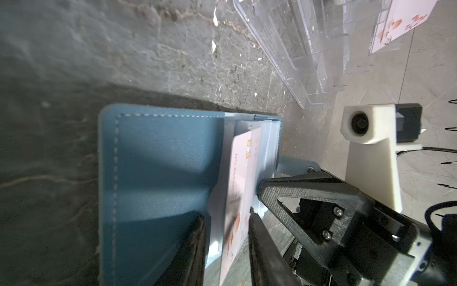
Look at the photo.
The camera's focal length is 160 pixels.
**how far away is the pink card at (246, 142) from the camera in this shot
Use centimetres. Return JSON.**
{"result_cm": 10.5}

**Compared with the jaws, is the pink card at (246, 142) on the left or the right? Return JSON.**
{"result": "right"}

